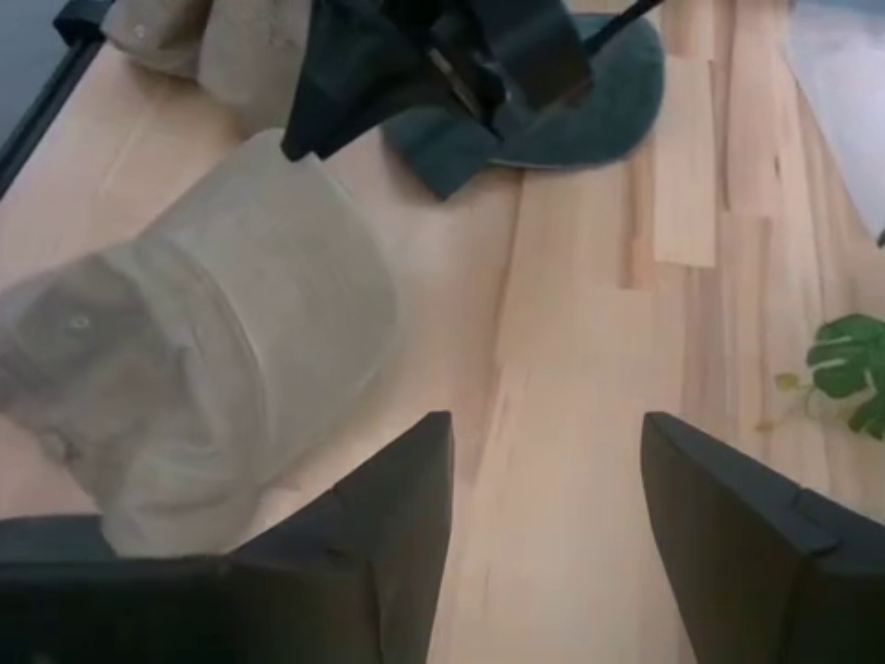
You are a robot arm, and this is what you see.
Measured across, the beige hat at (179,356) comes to 17.8 cm.
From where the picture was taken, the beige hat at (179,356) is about 25.8 cm away.
